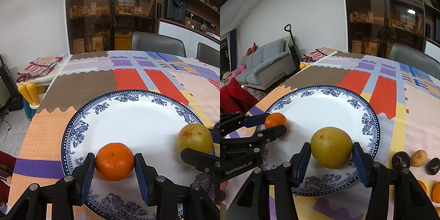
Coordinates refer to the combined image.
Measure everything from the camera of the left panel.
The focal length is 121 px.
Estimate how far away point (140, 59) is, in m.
0.415
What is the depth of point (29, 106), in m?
1.073
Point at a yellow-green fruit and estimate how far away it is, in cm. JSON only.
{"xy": [194, 138], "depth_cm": 11.1}
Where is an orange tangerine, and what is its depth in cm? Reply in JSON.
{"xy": [114, 161], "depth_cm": 10.5}
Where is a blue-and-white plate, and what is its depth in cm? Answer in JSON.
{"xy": [76, 129], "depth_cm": 16.1}
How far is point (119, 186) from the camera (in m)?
0.117
